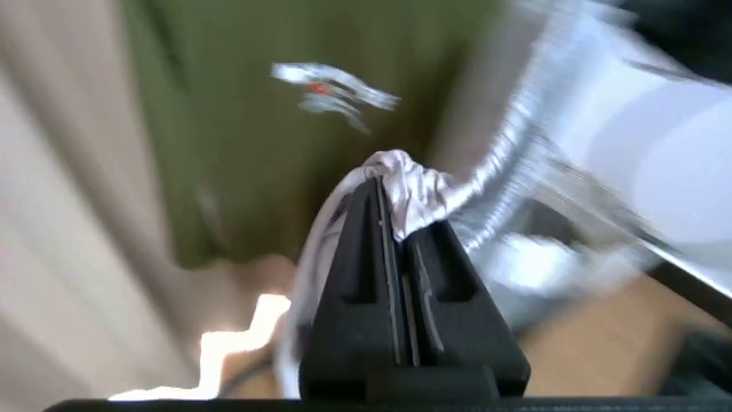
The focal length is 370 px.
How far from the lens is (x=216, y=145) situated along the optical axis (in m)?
0.511

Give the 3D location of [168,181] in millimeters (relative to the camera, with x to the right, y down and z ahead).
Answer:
(-287, -31, 544)

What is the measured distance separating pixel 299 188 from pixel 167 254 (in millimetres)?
315

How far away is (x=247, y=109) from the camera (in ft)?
1.540

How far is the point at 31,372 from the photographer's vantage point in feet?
2.156

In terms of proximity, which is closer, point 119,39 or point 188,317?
point 119,39

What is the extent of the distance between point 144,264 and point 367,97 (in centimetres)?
49.9

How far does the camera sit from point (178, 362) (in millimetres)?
780

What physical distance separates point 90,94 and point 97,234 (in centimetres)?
18.4

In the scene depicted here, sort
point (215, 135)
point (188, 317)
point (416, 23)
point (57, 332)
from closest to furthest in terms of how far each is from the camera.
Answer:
point (416, 23) → point (215, 135) → point (57, 332) → point (188, 317)

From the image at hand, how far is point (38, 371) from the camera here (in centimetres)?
67.0

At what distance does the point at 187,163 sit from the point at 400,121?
1.001ft

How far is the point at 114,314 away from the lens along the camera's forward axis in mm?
643

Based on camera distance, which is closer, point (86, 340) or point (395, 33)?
point (395, 33)

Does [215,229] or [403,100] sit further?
[215,229]

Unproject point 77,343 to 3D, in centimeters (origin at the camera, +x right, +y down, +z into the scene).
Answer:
(-54.1, 26.6, 69.1)

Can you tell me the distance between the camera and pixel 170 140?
498mm

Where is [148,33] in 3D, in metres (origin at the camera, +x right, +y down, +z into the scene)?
(-0.242, -0.189, 0.414)

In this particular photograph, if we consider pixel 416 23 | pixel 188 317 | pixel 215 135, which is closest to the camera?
pixel 416 23

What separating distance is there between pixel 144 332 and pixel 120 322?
47 millimetres

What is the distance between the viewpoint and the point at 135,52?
42.3cm

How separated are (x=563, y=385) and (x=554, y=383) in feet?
0.082

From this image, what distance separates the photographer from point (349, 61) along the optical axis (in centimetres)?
41.9
